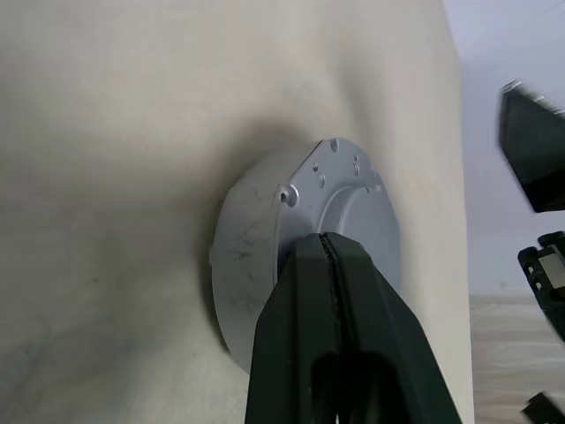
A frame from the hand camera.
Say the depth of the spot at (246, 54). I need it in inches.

5.1in.

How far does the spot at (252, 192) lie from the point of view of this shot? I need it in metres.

0.101m.

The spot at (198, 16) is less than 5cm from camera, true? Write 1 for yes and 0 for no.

0

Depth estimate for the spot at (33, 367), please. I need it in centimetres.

6.9cm.

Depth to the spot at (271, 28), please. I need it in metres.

0.144m.

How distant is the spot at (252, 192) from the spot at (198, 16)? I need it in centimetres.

6.0cm.

